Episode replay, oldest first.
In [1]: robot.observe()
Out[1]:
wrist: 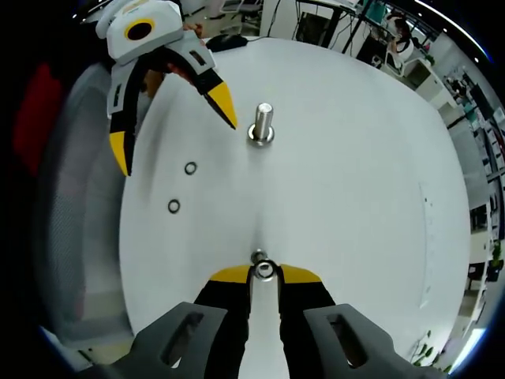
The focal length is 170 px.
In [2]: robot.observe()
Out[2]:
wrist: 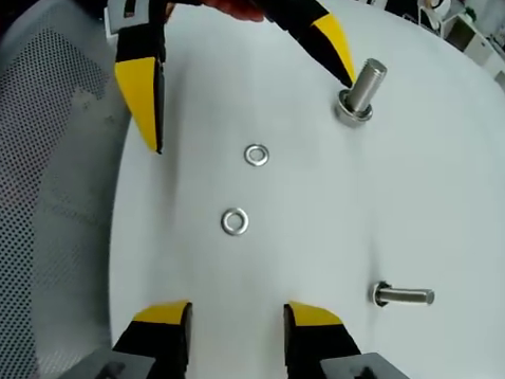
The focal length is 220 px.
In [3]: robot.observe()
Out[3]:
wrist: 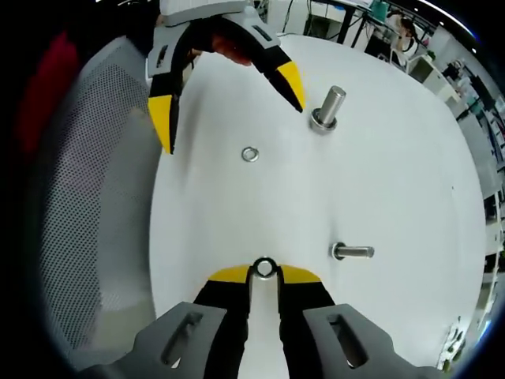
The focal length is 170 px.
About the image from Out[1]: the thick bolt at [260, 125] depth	7 inches
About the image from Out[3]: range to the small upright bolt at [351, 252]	5 inches
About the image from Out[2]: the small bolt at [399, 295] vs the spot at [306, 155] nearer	the small bolt at [399, 295]
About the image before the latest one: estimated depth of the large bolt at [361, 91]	6 inches
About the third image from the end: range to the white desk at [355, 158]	9 inches
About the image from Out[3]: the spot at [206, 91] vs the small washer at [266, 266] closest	the small washer at [266, 266]
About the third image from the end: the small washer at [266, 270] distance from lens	5 inches
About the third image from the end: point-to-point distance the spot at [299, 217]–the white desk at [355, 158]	6 inches
